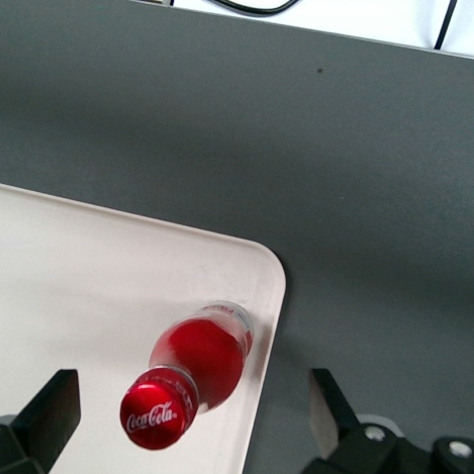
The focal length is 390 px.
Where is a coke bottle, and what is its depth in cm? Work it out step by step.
Position in the image: (196, 361)
Edge pixels: (155, 342), (218, 404)
Size in pixels = sqrt((218 - 155)^2 + (404 - 342)^2) = 88 px
Actual size: about 4.8 cm
Distance from the camera = focal length * actual size / size in pixels = 390 * 4.8 / 88 = 21.3 cm
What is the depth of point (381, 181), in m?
0.32
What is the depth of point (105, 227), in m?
0.35
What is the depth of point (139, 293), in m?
0.34
